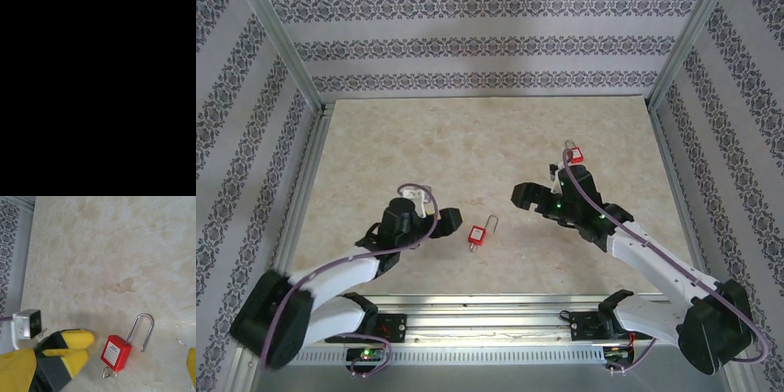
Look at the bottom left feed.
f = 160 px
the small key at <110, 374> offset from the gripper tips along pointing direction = 12.6 cm
